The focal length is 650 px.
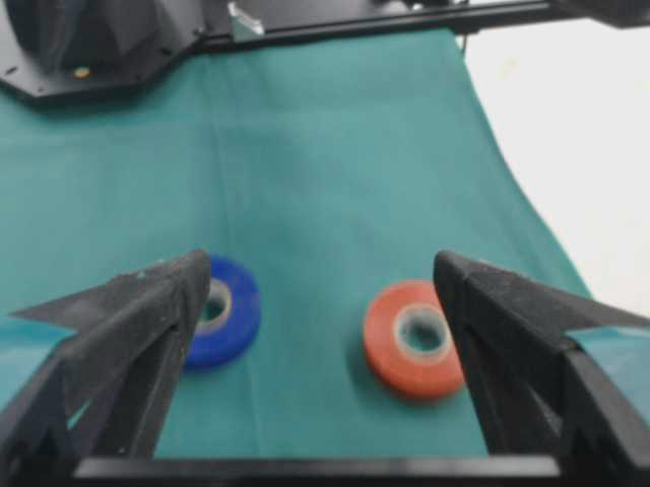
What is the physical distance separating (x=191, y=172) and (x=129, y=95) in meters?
0.11

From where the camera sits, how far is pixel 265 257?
0.47 metres

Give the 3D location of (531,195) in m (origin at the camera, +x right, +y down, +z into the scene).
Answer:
(0.176, -0.035, 0.527)

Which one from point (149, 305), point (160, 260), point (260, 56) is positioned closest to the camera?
point (149, 305)

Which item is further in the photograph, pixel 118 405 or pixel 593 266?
pixel 593 266

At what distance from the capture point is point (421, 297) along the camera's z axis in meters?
0.43

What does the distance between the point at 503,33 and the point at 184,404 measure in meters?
0.50

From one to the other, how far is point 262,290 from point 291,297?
0.02 meters

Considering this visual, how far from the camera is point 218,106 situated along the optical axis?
568 millimetres

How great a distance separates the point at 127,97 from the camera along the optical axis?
568 mm

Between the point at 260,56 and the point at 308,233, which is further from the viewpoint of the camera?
the point at 260,56

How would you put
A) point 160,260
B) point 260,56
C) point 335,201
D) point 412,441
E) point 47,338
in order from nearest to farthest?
point 47,338 → point 412,441 → point 160,260 → point 335,201 → point 260,56

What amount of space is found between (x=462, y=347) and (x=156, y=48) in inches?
19.87

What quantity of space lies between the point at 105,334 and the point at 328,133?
460 millimetres

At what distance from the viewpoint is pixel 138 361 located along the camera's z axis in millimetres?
139

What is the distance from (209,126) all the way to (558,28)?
39.0 centimetres

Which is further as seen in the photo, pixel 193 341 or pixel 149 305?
pixel 193 341

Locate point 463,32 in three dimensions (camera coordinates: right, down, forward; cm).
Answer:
(15.1, -21.0, 66.1)

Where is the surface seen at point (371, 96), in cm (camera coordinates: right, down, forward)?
(5.0, -12.7, 58.3)

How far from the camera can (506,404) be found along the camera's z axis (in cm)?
12.9

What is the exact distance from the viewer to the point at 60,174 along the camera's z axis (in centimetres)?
51.4

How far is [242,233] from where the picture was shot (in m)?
0.48

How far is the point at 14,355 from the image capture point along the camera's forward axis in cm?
9.4
